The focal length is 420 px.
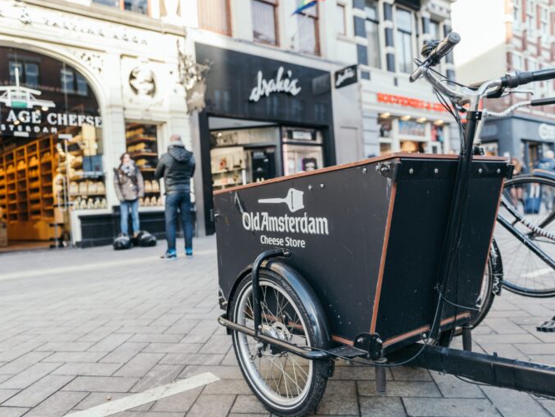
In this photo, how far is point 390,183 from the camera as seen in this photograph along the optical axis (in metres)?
1.52

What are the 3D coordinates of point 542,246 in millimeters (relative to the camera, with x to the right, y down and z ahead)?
(1810, 260, 2970)

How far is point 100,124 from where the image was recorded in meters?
10.5

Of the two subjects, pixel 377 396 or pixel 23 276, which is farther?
pixel 23 276

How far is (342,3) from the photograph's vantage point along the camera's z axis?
15.9 metres

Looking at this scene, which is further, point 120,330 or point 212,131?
point 212,131

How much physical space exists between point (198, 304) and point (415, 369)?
2234mm

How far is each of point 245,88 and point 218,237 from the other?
35.7ft

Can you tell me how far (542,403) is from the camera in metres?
1.99

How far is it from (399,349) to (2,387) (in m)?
2.21

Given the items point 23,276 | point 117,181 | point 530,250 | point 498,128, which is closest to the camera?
point 530,250

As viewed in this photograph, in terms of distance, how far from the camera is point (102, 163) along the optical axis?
10.5 meters

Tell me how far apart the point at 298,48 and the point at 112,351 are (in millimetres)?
13523

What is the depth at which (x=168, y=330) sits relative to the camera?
329 centimetres

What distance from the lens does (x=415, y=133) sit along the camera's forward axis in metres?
18.7

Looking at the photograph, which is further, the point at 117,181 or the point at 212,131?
the point at 212,131

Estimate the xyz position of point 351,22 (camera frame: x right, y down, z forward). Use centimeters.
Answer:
(279, -706, 1625)

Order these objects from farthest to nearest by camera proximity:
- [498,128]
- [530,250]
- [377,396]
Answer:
[498,128]
[530,250]
[377,396]

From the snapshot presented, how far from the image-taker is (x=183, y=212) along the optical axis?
7.05m

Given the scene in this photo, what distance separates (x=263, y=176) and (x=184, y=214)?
24.7 feet

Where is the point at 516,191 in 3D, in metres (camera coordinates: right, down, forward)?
(1.84, -0.14, 3.34)

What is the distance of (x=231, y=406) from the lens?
2.07 meters

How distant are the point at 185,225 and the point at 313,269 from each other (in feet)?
17.9
